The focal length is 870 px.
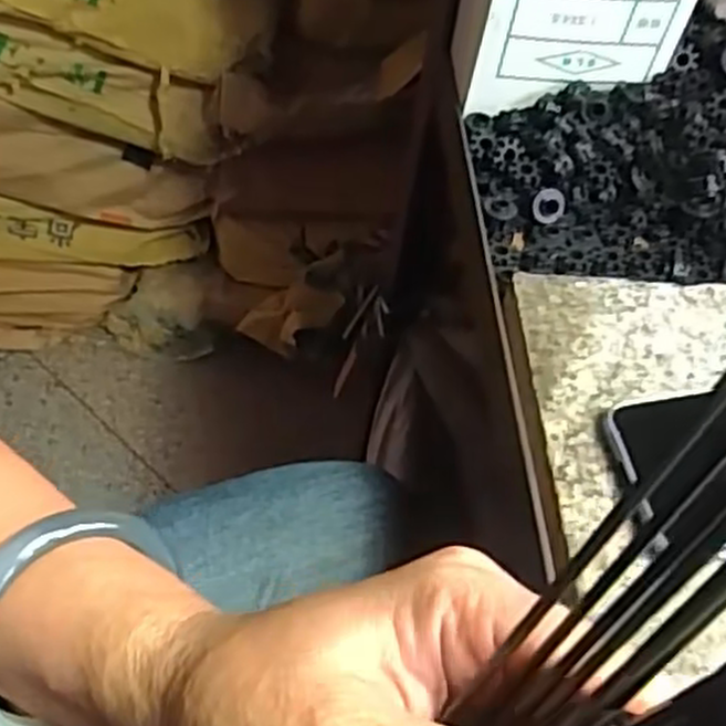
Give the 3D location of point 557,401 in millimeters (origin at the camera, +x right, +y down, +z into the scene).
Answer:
(85, 17, 383)

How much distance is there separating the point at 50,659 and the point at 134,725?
0.032m

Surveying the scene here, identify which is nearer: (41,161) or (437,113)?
(437,113)

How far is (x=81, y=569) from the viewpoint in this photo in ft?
0.745

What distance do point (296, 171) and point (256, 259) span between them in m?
0.195

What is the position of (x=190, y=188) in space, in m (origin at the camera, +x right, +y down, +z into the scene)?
(-0.247, -0.248, 1.245)

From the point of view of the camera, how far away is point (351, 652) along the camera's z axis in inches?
6.99

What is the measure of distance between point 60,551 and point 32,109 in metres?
1.076

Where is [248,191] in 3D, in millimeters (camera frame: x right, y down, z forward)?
(-162, -238, 1224)

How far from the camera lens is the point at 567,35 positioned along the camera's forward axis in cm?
50.1

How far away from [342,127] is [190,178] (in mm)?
254

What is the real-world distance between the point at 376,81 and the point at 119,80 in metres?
0.317

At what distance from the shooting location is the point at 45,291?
1.376m

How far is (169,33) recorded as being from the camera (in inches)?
40.61

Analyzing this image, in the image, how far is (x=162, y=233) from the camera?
1322 mm

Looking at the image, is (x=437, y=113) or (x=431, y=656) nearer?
(x=431, y=656)

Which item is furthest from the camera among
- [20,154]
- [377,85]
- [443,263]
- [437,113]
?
[20,154]

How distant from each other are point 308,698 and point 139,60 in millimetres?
1005

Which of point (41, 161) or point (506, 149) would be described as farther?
point (41, 161)

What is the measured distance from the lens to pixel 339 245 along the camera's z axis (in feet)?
4.273

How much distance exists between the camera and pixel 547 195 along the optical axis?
475 mm

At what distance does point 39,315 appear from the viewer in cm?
140.3

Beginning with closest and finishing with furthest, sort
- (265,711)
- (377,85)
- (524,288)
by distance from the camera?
(265,711)
(524,288)
(377,85)
